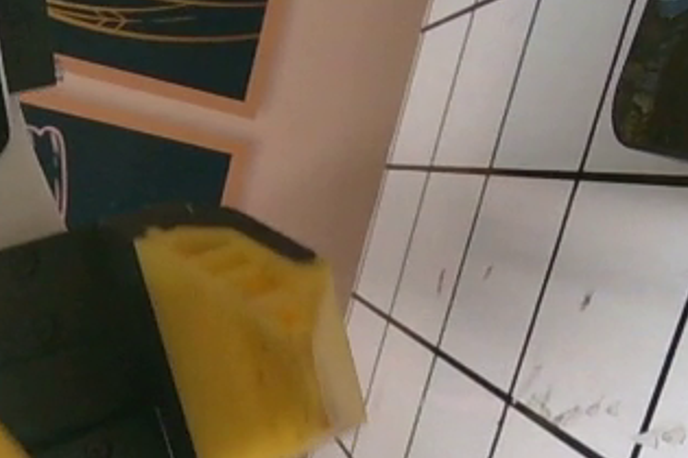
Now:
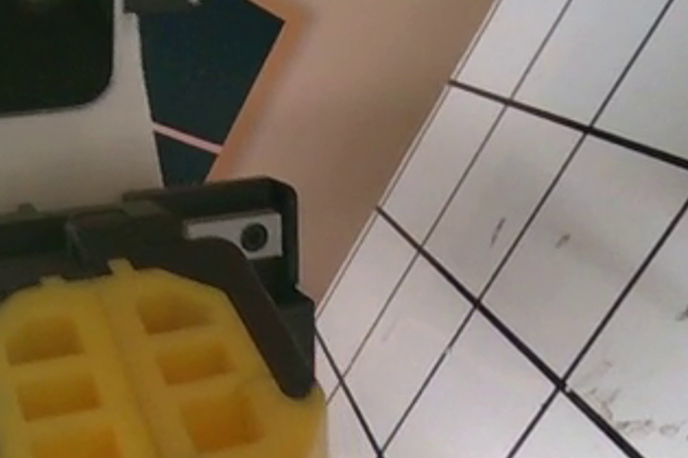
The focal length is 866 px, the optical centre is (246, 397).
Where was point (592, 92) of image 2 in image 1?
[487, 139]
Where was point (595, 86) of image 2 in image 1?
[487, 133]
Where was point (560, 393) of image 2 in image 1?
[509, 407]
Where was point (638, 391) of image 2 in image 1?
[565, 383]
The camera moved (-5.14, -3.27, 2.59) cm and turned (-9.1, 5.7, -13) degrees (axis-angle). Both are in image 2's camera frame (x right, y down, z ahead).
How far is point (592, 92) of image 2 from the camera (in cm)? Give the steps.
In image 1: (487, 139)
Lens distortion: small
Corrected for the turn = (487, 139) rotated by (9.1, -5.7, 13) degrees = (477, 46)
Parallax in x = 477 - 592 = -115 px
Pixels from centre = 477 - 246 = 231 px
Depth = (focal length * move right - pixels from centre * move ahead) / parallax = (866 * (-5.14) - 231 * 2.59) / (-115) = (-4451.24 - 598.29) / (-115) = -5049.53 / (-115) = 43.9 cm
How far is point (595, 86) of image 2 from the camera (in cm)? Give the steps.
In image 1: (487, 133)
Lens distortion: small
Corrected for the turn = (487, 133) rotated by (9.1, -5.7, 13) degrees = (478, 39)
Parallax in x = 478 - 595 = -117 px
Pixels from centre = 478 - 246 = 232 px
Depth = (focal length * move right - pixels from centre * move ahead) / parallax = (866 * (-5.14) - 232 * 2.59) / (-117) = (-4451.24 - 600.88) / (-117) = -5052.12 / (-117) = 43.2 cm
